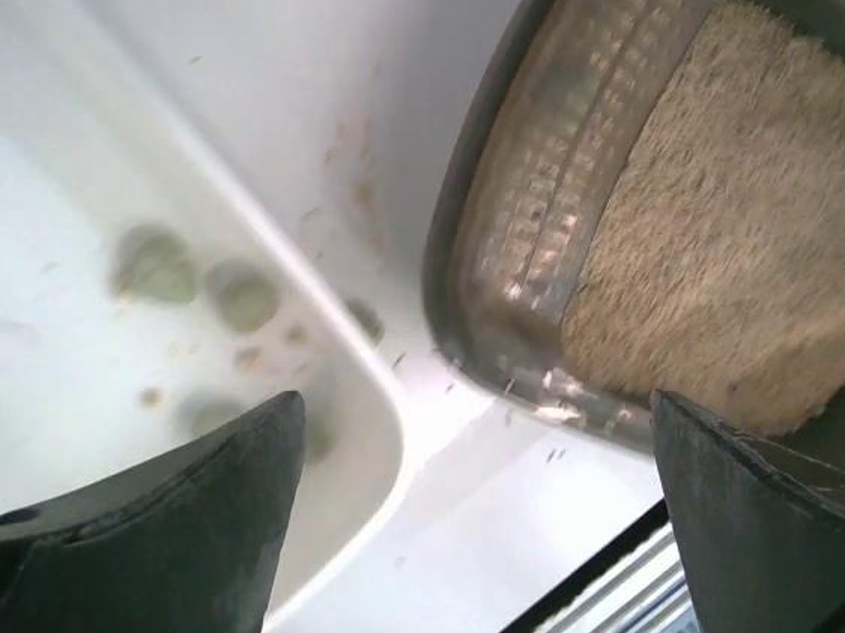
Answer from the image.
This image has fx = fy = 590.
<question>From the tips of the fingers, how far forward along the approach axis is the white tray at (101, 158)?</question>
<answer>Something like 16 cm.</answer>
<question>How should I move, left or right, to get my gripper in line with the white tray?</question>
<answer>Hmm, left.</answer>
